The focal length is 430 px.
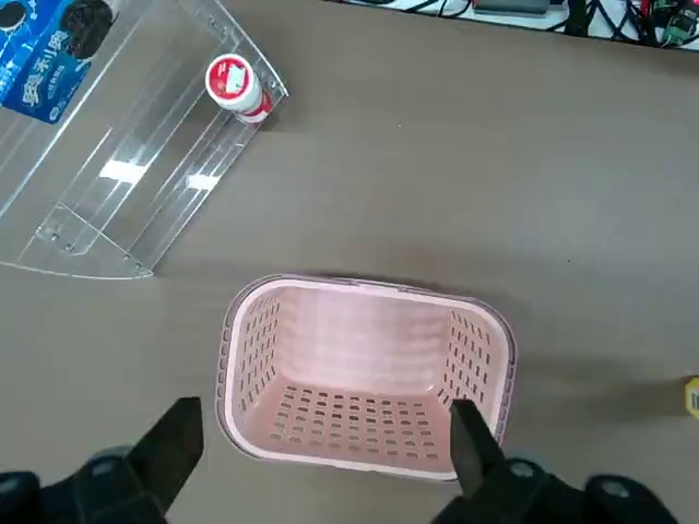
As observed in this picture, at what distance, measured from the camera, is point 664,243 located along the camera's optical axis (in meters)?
0.590

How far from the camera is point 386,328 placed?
598 mm

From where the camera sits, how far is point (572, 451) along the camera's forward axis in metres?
0.621

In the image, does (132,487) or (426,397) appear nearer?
(132,487)

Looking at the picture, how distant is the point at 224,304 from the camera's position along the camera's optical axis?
60.0cm

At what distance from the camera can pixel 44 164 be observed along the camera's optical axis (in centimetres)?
57.3

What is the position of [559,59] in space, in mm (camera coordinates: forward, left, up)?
(565, -280, 281)

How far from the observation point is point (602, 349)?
606mm

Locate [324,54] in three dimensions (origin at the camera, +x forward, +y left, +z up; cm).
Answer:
(56.5, 3.5, 28.7)

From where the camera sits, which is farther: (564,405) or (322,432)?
(564,405)

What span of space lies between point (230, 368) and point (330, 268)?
0.215 metres

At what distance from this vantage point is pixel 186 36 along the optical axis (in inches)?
21.97

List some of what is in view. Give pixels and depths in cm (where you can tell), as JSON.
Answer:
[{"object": "small red-and-white can", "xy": [235, 88], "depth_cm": 45.6}, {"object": "clear acrylic box", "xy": [132, 176]}]

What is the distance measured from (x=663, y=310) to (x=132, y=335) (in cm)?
76.1

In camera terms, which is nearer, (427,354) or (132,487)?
(132,487)

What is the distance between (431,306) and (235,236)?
29.1 cm

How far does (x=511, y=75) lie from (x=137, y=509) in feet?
2.070

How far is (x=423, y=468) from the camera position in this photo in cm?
45.1
